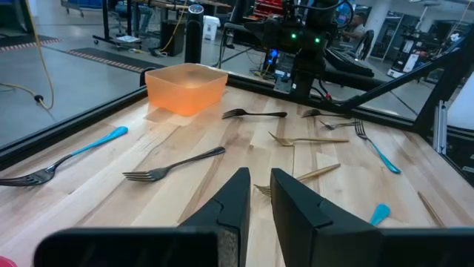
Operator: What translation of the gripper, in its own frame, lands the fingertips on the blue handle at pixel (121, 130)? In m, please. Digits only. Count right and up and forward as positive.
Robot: -0.214, -0.077, 0.292
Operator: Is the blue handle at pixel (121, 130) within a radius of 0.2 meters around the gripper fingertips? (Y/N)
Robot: N
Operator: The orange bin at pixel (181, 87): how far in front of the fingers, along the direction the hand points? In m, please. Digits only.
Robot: 0.405
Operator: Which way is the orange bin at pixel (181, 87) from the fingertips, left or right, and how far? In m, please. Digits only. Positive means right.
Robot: -0.131
